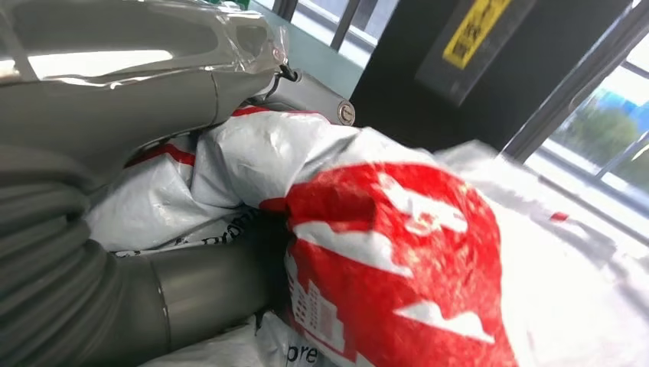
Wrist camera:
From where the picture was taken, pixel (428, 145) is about 29.4cm away.
